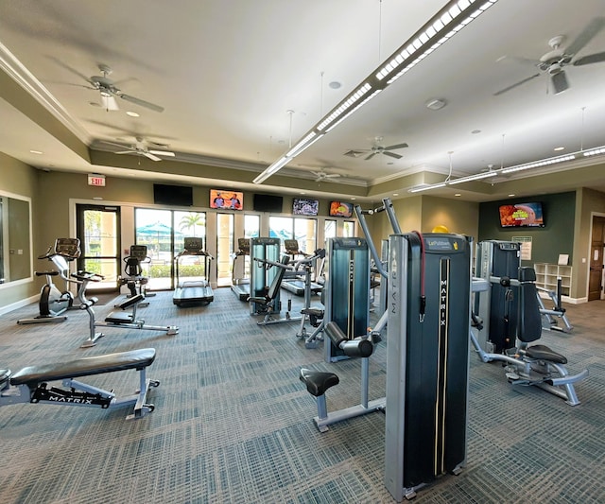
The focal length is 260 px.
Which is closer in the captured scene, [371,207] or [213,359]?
[213,359]

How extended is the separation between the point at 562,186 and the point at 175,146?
31.8ft

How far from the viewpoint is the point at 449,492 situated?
5.39 ft

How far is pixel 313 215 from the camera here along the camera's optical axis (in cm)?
973

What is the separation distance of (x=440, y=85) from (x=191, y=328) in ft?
17.2

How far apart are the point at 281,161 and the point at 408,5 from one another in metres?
3.24

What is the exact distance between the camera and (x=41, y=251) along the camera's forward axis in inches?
257

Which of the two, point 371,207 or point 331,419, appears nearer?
point 331,419

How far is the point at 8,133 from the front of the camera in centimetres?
418

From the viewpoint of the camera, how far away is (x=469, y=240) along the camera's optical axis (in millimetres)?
1715

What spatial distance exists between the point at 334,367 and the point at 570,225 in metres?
8.23

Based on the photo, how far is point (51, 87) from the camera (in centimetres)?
376

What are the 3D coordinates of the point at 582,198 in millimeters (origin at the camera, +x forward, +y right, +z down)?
(6918, 7329, -1409)

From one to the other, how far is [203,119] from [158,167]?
2651 millimetres

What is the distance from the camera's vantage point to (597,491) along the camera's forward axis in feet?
5.41

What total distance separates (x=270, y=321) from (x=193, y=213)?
502cm

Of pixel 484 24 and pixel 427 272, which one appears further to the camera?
pixel 484 24

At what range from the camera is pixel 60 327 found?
176 inches

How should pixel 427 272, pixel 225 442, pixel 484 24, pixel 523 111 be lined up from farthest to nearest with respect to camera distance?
pixel 523 111, pixel 484 24, pixel 225 442, pixel 427 272

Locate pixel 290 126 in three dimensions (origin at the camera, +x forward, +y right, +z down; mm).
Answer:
(4957, -221, -2356)

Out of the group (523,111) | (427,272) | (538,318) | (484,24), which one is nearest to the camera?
(427,272)

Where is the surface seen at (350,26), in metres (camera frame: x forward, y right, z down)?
(2.61, 0.47, -2.23)

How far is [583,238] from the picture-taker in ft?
23.0
